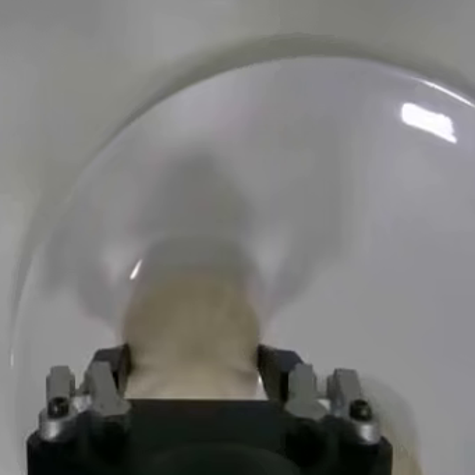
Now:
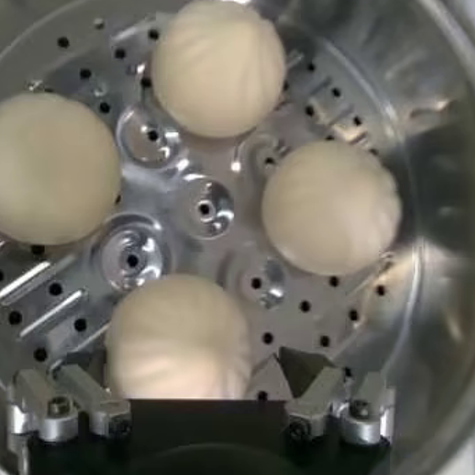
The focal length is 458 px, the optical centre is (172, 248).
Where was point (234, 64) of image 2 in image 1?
out of view
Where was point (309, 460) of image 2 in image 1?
on the gripper
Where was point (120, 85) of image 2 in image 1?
out of view
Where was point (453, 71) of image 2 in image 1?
out of view
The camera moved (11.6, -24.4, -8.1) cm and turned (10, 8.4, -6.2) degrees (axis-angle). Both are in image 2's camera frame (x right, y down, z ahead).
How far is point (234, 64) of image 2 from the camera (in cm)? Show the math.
In image 1: out of view, so can't triangulate
Estimated depth ≈ 22.6 cm
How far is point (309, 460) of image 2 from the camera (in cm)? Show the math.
In image 1: it moves with the camera, so can't triangulate
Estimated depth ≈ 13.5 cm
